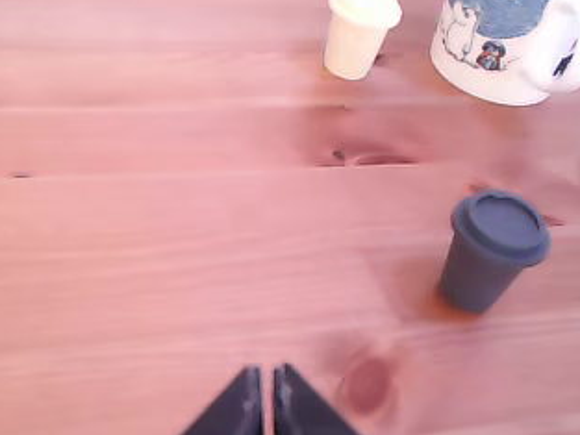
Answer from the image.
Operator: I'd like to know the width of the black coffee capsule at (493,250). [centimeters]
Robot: Close to 3.1 cm.
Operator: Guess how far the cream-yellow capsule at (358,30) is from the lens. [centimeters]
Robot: It's about 40.9 cm away.
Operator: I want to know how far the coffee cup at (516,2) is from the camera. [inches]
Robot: I'd estimate 16.1 in.
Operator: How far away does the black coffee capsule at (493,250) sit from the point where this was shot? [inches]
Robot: Somewhere near 11.6 in.
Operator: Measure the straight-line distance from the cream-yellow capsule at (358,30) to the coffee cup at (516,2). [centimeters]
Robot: Roughly 7.7 cm.
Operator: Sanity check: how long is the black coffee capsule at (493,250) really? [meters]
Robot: I'd put the black coffee capsule at (493,250) at 0.048 m.
